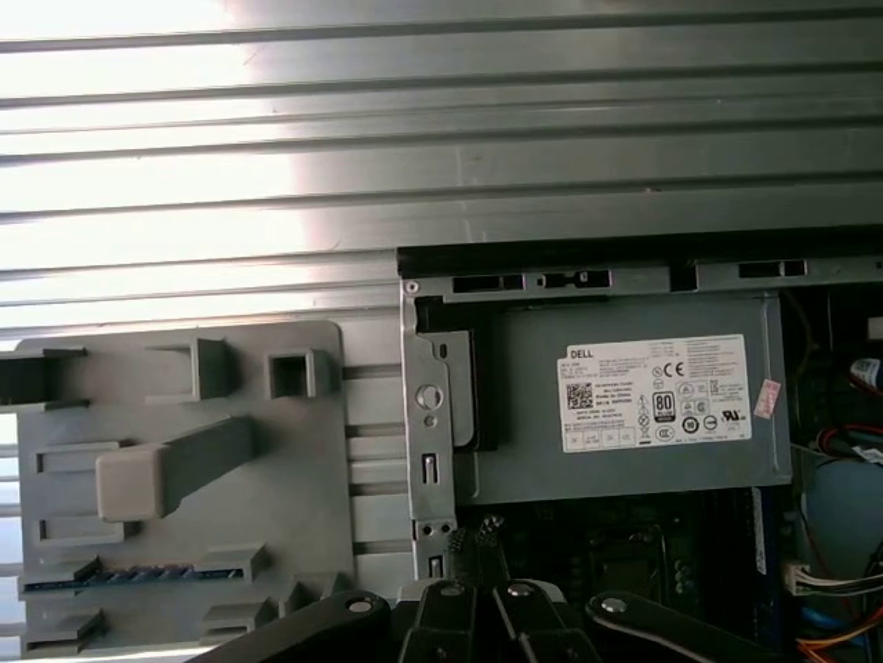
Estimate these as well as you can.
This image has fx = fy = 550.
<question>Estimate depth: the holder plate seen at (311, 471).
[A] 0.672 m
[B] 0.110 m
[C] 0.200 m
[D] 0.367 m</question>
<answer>D</answer>
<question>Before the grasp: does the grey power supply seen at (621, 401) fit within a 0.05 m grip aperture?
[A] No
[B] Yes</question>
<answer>A</answer>
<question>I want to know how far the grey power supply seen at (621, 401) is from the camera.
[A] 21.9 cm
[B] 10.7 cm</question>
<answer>A</answer>
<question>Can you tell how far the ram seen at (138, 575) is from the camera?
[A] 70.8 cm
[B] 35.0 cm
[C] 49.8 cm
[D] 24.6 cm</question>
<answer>B</answer>
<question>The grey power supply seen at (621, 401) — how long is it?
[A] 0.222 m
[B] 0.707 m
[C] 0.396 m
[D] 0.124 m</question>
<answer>D</answer>
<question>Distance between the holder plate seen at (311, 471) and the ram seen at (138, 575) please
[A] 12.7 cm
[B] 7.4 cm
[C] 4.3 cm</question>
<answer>A</answer>
